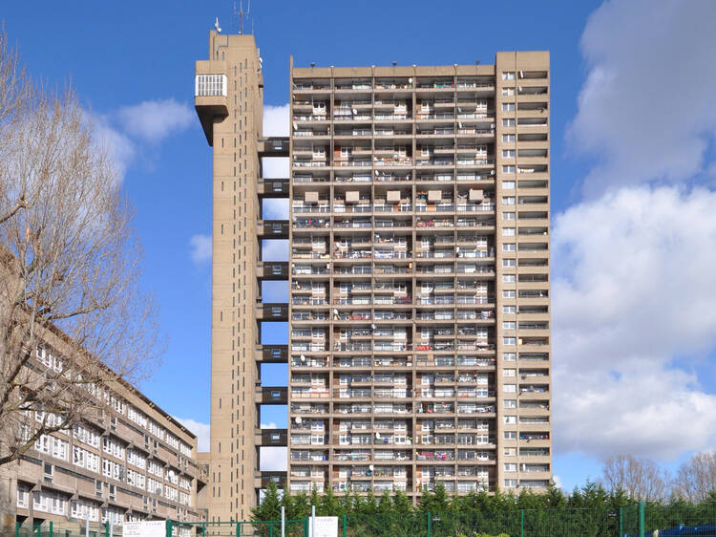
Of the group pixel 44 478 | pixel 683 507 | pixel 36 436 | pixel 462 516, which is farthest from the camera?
pixel 44 478

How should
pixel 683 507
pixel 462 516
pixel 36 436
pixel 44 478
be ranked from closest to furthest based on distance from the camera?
1. pixel 36 436
2. pixel 683 507
3. pixel 462 516
4. pixel 44 478

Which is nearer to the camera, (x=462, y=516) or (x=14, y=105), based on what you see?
(x=14, y=105)

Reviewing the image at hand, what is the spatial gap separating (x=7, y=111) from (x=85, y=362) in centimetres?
935

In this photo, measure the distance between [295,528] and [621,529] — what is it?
671 inches

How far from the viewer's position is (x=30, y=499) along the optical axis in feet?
219

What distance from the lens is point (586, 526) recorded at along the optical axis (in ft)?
171

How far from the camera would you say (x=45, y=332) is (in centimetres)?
3419

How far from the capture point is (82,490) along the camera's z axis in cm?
7888

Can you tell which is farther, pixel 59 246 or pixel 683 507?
pixel 683 507

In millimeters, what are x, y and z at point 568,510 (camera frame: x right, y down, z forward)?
(11718, 13472, 54781)

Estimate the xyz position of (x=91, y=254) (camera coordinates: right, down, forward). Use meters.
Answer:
(-9.45, -0.49, 34.84)

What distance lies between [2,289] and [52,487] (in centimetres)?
4158

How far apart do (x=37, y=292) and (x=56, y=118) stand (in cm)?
672

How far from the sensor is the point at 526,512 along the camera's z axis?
168 feet

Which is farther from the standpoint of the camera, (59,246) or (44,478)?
(44,478)

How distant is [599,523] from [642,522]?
8826 mm

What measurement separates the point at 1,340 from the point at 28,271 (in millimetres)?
2448

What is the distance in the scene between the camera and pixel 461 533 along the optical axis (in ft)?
170

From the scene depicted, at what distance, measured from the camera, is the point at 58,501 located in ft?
239

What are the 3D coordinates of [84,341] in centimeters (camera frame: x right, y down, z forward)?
(-966, 258, 3475)

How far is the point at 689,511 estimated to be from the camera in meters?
40.6

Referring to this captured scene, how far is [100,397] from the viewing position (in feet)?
121
